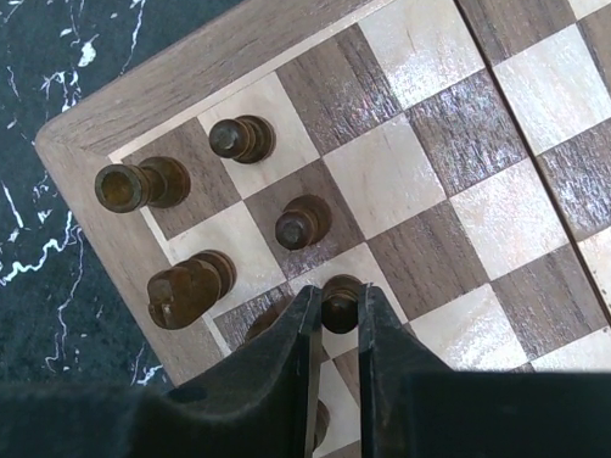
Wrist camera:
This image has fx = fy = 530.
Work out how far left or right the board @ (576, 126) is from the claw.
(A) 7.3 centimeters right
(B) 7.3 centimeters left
A
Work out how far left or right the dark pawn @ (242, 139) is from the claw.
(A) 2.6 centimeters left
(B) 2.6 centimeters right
A
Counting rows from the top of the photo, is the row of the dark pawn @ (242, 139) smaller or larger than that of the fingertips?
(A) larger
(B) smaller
B
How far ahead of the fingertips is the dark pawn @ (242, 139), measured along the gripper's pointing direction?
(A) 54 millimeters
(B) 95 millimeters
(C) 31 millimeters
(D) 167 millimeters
C
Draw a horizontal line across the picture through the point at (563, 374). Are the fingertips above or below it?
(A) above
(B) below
A
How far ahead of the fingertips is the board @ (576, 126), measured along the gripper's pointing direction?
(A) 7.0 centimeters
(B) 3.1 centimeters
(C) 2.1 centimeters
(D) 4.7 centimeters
D
